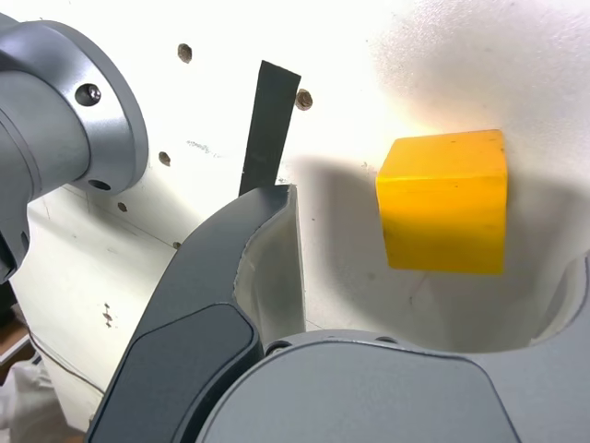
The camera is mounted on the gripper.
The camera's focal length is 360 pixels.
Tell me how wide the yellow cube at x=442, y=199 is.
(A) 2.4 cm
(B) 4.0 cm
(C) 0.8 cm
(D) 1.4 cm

B

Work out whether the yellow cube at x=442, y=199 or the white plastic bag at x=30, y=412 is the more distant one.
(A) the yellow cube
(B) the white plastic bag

B

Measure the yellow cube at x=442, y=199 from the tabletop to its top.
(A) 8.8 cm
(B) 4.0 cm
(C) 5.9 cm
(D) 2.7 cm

B

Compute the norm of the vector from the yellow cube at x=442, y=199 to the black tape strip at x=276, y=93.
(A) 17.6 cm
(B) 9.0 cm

B

